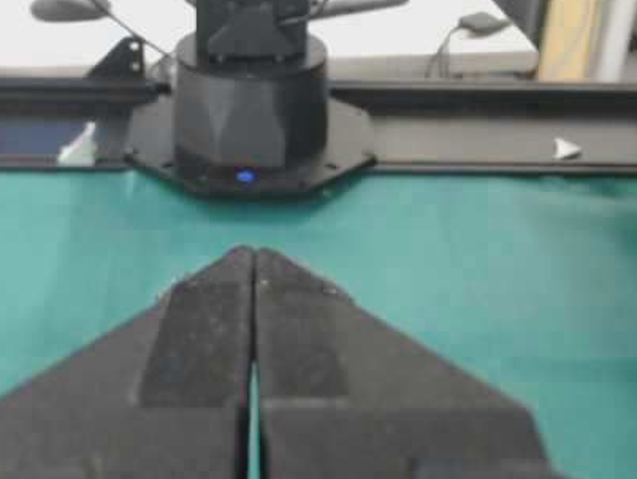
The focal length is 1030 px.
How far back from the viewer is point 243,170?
2.548 feet

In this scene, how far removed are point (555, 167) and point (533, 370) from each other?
0.266 meters

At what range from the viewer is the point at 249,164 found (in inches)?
30.67

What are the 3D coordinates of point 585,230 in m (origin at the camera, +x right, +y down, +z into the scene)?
(0.194, -0.006, 0.762)

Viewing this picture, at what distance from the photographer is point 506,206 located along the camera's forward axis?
0.787 metres

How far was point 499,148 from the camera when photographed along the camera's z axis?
34.51 inches

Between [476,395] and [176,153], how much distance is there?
2.354ft

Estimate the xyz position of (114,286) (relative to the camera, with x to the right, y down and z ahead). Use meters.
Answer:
(-0.133, 0.031, 0.667)

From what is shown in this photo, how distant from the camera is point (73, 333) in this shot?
0.619m

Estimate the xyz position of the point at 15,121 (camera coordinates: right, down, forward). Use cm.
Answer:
(-26.1, -10.2, 87.4)

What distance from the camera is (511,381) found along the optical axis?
608mm

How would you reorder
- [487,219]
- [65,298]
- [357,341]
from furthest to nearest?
1. [487,219]
2. [65,298]
3. [357,341]

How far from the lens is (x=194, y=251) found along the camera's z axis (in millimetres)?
709

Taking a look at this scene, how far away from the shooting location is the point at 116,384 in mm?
98

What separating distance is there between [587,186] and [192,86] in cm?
31.8

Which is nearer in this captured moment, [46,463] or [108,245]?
[46,463]

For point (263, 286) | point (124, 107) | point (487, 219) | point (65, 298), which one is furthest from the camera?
point (124, 107)

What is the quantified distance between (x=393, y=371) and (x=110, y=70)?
884mm

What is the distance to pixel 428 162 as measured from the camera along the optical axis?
0.835 m

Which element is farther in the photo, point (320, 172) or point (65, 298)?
point (320, 172)

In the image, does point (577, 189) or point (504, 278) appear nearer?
point (504, 278)

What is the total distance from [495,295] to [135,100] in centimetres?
39.2

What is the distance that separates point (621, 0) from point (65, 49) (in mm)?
1765
